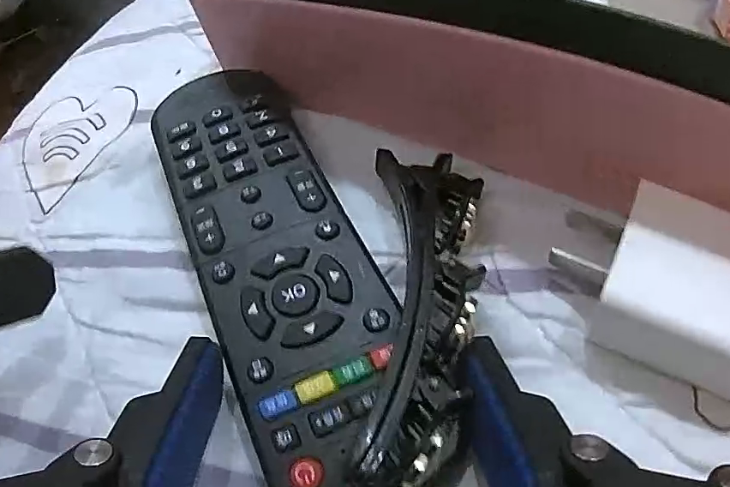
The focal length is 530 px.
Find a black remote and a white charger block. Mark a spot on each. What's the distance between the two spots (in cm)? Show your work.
Black remote: pixel (301, 304), depth ≈ 12.4 cm
White charger block: pixel (691, 304), depth ≈ 9.3 cm
Offset across the image ≈ 8.4 cm
Depth offset = 12.4 − 9.3 = 3.1 cm
Distance = √(offset across the image² + depth offset²) = √(8.4² + 3.1²) = 9.0 cm
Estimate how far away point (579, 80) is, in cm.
10.8
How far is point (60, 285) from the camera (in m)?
0.16
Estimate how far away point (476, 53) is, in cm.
12.2
